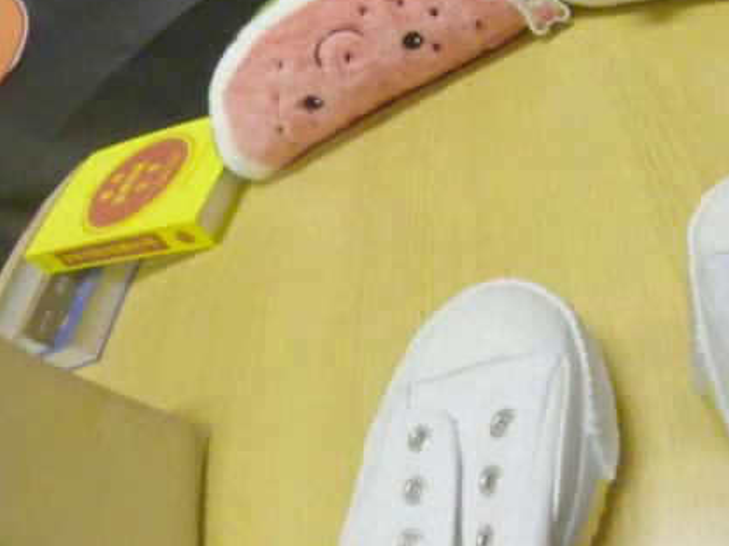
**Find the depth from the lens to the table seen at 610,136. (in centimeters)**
27.8cm

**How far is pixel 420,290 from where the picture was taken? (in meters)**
0.288m

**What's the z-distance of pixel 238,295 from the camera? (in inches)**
16.3in

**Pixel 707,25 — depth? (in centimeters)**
30.0cm

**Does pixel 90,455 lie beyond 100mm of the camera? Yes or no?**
yes

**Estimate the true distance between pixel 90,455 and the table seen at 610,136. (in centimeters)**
33.5cm

